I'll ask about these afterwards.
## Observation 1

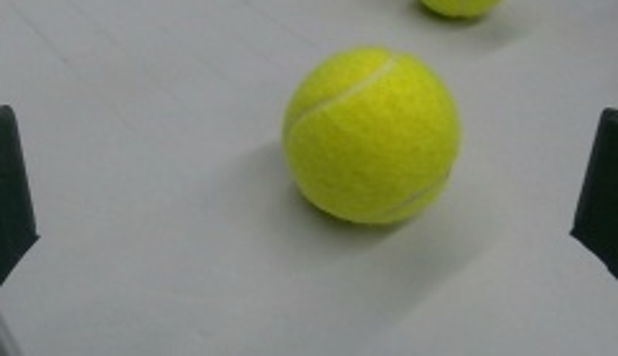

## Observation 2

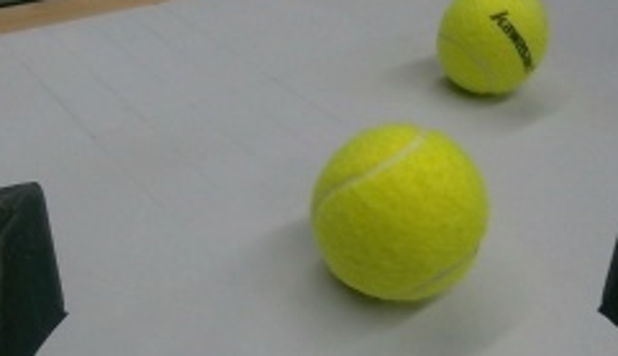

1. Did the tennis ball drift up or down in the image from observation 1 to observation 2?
Down
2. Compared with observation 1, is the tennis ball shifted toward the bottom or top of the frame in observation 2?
Bottom
